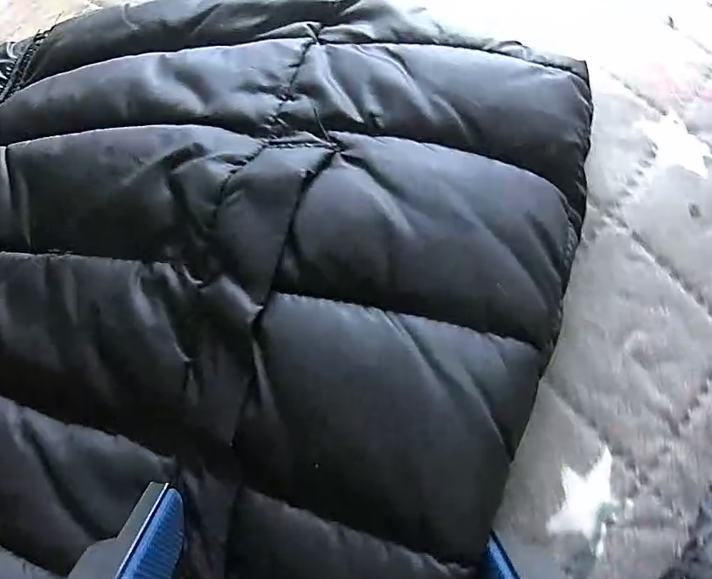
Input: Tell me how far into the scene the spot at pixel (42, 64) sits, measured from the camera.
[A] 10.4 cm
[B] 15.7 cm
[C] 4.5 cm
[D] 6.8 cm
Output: [B] 15.7 cm
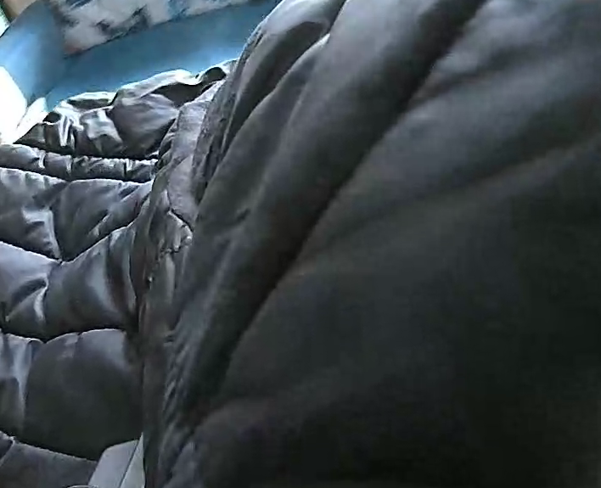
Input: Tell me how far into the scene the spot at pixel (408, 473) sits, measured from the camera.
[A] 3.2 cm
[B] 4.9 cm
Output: [B] 4.9 cm
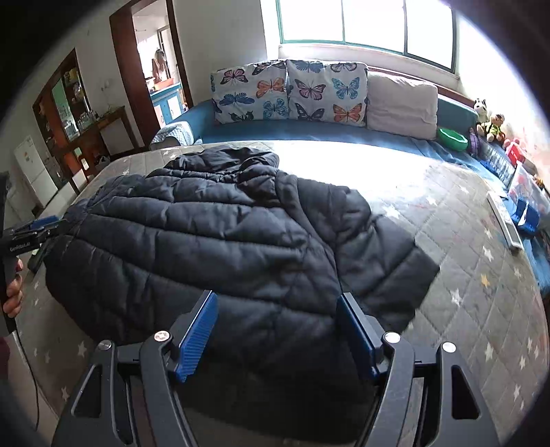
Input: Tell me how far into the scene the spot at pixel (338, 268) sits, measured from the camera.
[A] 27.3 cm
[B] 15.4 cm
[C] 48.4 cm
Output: [B] 15.4 cm
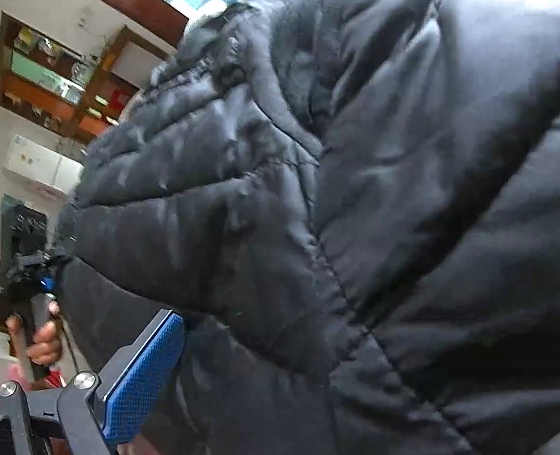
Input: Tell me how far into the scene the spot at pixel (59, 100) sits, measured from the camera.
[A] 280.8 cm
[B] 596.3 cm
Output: [A] 280.8 cm
